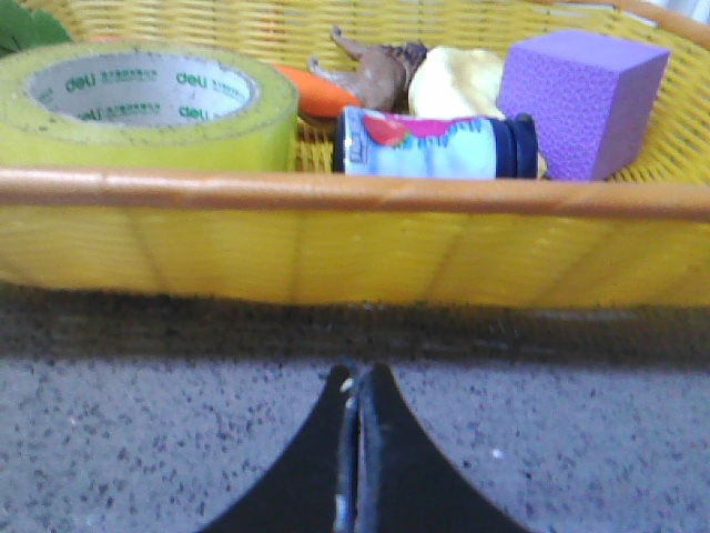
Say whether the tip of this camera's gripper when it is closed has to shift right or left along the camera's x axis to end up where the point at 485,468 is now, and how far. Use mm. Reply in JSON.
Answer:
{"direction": "right", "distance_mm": 36}

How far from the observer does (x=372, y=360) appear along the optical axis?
0.621ft

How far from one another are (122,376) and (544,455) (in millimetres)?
135

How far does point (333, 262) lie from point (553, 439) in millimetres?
88

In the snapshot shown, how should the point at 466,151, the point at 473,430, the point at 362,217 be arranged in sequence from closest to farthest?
1. the point at 362,217
2. the point at 473,430
3. the point at 466,151

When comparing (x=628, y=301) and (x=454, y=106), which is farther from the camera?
(x=454, y=106)

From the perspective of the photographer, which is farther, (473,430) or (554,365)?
(554,365)

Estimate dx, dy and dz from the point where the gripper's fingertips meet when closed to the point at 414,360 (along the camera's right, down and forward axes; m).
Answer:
(0.018, 0.005, 0.072)

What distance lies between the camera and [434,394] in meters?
0.179

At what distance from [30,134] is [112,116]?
0.275ft

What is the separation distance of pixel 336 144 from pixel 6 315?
13.4cm

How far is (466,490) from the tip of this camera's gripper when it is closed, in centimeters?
4.8

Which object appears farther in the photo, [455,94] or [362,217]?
[455,94]

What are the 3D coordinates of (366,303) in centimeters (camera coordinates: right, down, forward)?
(0.3, 1.9, 20.6)

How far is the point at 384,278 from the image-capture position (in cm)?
17.5

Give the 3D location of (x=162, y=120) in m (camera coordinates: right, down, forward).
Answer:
(-0.091, -0.062, 0.252)

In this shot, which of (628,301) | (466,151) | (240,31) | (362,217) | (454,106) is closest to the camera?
(362,217)

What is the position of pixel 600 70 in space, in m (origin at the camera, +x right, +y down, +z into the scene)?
(0.110, -0.084, 0.251)

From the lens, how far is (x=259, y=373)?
0.597ft

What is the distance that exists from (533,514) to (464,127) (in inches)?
5.59

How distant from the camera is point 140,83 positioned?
0.242 metres

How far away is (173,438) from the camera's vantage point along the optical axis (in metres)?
0.162

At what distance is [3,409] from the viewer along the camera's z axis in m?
0.164

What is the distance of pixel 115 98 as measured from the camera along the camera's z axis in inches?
9.45

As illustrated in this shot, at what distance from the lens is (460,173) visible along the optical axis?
0.214 m

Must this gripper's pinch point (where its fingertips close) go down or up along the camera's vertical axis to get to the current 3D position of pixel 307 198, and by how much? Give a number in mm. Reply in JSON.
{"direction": "up", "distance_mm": 46}

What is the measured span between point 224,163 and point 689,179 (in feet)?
0.788
